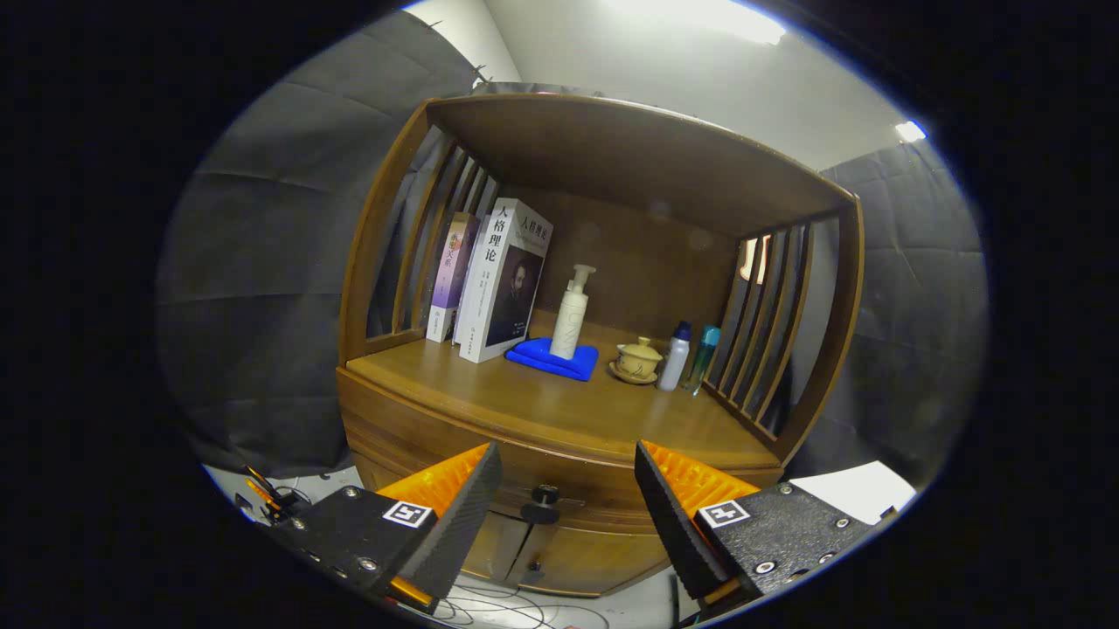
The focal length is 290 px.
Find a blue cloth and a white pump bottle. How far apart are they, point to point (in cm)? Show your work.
Blue cloth: pixel (530, 355), depth ≈ 44.1 cm
White pump bottle: pixel (573, 307), depth ≈ 46.7 cm
Difference in the image plane ≈ 11.0 cm
Depth difference = 46.7 - 44.1 = 2.6 cm
Straight-line distance = sqrt(difference in the image plane^2 + depth difference^2) = sqrt(11.0^2 + 2.6^2) = 11.3 cm
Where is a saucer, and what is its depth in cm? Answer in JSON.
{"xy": [627, 378], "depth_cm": 45.5}
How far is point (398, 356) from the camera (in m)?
0.33
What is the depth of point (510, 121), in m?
0.26
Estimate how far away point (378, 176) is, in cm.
21.4
